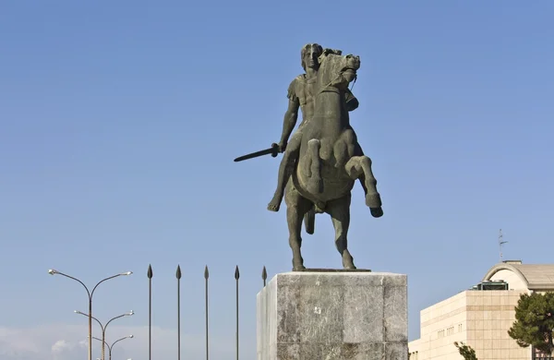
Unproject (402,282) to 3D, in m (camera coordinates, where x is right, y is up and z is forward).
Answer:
(1.72, -1.41, 15.73)

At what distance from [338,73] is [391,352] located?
406cm

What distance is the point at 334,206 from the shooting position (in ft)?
54.8

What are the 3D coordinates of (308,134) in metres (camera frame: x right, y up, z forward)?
(0.46, 0.65, 16.34)

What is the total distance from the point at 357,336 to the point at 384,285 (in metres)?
0.79

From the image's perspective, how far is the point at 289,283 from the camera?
15633 millimetres

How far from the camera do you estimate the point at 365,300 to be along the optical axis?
51.3 feet

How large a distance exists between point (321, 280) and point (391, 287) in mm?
973

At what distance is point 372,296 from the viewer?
15648 millimetres

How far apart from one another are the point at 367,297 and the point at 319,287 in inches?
27.0

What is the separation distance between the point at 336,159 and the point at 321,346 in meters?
2.64

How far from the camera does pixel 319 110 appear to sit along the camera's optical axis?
16.5 meters

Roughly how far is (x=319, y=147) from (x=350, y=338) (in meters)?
2.71

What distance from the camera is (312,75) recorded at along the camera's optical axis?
17266 mm

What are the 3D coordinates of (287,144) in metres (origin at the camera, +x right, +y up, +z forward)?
(0.16, 0.53, 17.11)

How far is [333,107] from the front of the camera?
53.9 feet

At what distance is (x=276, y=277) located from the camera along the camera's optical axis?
1571 cm

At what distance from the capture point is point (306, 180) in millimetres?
16375
